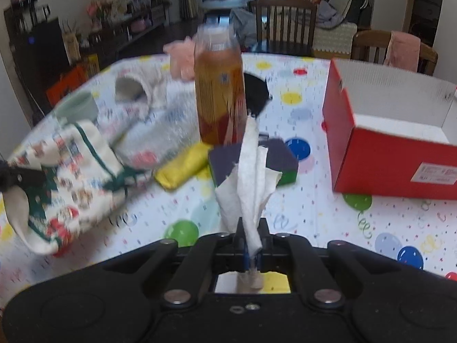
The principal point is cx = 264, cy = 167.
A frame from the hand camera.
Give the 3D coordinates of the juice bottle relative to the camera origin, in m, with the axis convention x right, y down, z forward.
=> [-0.042, -0.124, 0.278]
